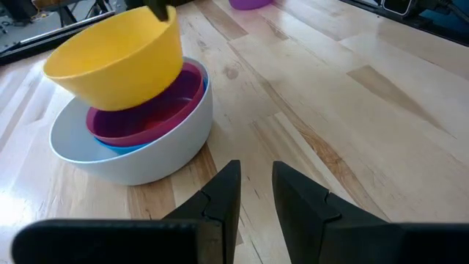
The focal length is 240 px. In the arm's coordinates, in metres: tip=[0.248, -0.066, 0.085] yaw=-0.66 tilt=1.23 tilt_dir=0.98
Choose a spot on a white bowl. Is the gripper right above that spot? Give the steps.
White bowl: pixel (157, 149)
Spot straight below the gripper: (276, 255)
Offset right in the picture ~ -0.080 m
Offset up in the picture ~ 0.063 m
Picture right, in the arm's axes = (cos(yaw), sin(yaw)) = (cos(-0.66), sin(-0.66)) = (0.790, -0.613)
Picture up, in the arm's axes = (-sin(yaw), cos(yaw)) = (0.613, 0.790)
Move = offset right * picture right + offset up * picture up = -0.080 * (0.790, -0.613) + 0.063 * (0.613, 0.790) = (-0.025, 0.099) m
Target = tip + move = (0.248, -0.066) + (-0.025, 0.099) = (0.223, 0.033) m
Distance to move = sqrt((-0.025)**2 + 0.099**2) = 0.102 m
Lined up (within 0.02 m)? 0.102 >= 0.02, so no
